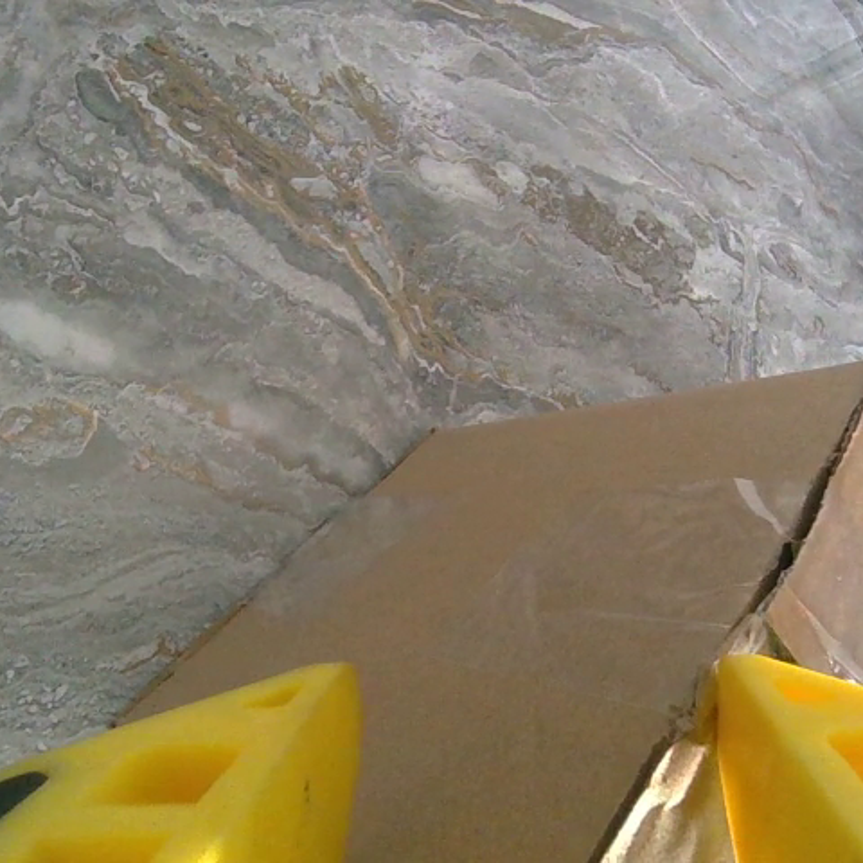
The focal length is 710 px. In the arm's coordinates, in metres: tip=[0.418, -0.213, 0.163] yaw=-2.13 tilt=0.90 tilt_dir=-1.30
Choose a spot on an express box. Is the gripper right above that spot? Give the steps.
Express box: at (547, 558)
Where the gripper would land: (239, 628)
Error right in the picture ~ 0.029 m
Error up in the picture ~ 0.018 m
Picture right, in the arm's axes = (cos(yaw), sin(yaw)) = (cos(-2.13), sin(-2.13)) = (-0.531, -0.848)
Picture up, in the arm's axes = (-sin(yaw), cos(yaw)) = (0.848, -0.531)
Move = error right * picture right + error up * picture up = 0.029 * (-0.531, -0.848) + 0.018 * (0.848, -0.531) = (0.000, -0.034) m
Target = tip + move = (0.418, -0.213) + (0.000, -0.034) = (0.418, -0.247) m
Distance to move = sqrt(0.000**2 + (-0.034)**2) = 0.034 m
Lined up (within 0.02 m)? 0.034 >= 0.02, so no
